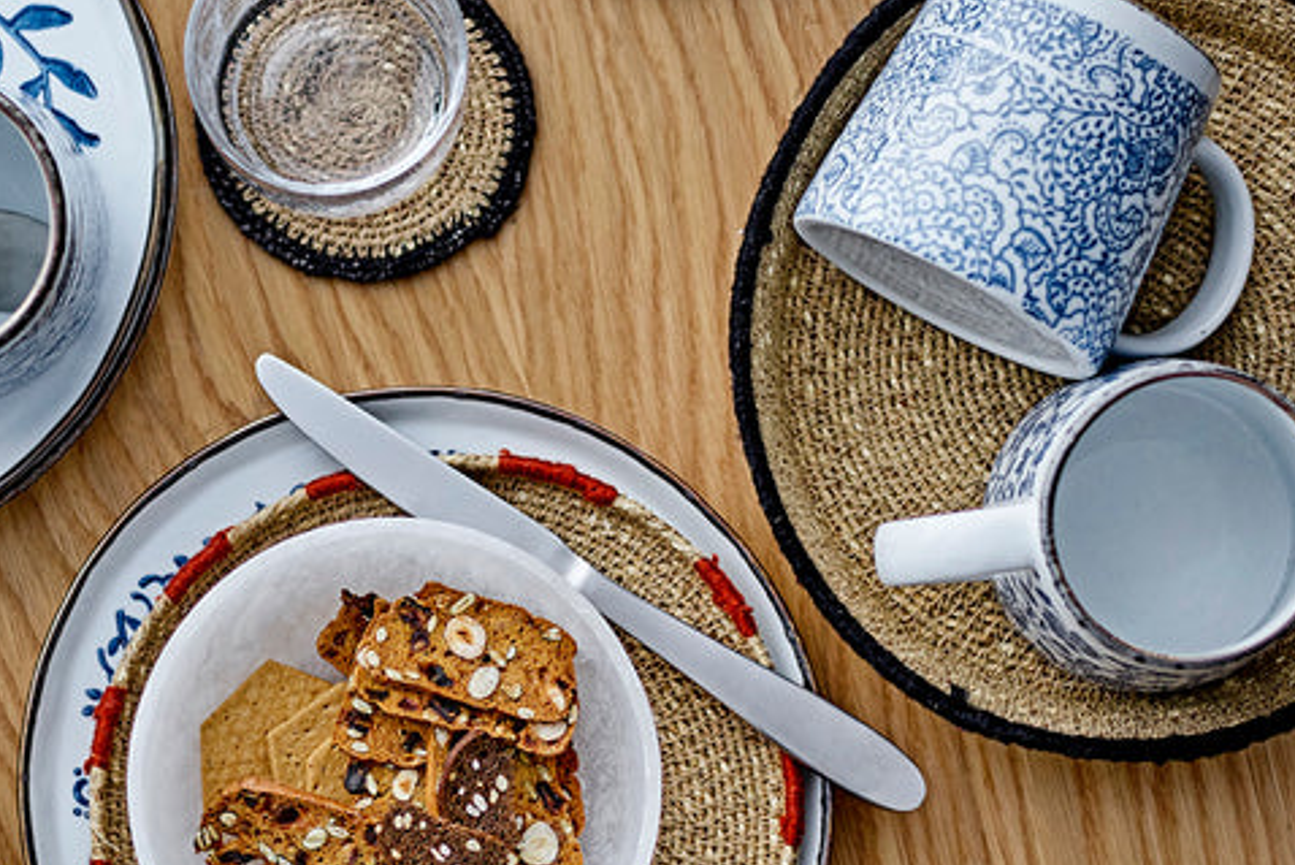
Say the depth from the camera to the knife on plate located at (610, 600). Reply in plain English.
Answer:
Its depth is about 84.2 centimeters.
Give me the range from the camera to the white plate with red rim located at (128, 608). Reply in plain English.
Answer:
I'd say 86.8 centimeters.
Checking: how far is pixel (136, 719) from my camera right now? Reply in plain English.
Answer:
That's 84.4 centimeters.
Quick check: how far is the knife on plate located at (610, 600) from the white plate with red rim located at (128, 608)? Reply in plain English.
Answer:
14.7 centimeters or so.
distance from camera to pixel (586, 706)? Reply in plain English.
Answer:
Pixel (586, 706) sits about 85.9 centimeters away.
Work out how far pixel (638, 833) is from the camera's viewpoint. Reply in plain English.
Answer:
Roughly 83.9 centimeters.
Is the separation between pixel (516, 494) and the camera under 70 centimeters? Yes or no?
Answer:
no
